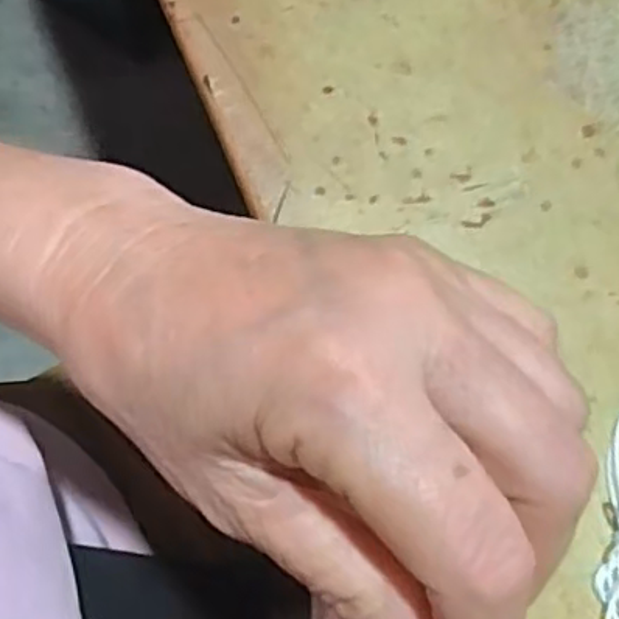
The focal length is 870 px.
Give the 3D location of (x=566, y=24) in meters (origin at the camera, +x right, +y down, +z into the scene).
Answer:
(0.098, -0.110, 0.334)

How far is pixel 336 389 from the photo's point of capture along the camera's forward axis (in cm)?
15.9

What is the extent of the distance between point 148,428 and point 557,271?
0.578ft

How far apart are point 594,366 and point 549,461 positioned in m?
0.14

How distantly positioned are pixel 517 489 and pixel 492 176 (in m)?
0.17

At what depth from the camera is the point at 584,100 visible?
0.33 m

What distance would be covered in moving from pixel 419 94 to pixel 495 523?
0.20 m

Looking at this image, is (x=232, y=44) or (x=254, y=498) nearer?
(x=254, y=498)

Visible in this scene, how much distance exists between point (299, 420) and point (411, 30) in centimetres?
21.6

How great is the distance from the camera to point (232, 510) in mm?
187

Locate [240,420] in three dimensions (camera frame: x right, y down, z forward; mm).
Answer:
(-14, 22, 169)

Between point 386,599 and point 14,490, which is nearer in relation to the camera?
point 386,599

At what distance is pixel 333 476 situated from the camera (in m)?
0.16

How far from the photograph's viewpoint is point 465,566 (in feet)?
0.51

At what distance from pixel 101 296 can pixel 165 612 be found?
250 millimetres

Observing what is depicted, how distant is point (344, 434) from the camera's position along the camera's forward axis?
0.16 m

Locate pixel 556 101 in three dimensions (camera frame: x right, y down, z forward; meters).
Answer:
(0.091, -0.077, 0.324)

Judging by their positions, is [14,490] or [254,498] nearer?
[254,498]

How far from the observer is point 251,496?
0.18m

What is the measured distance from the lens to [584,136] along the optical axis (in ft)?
1.05

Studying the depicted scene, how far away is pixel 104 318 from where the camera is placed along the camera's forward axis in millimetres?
189
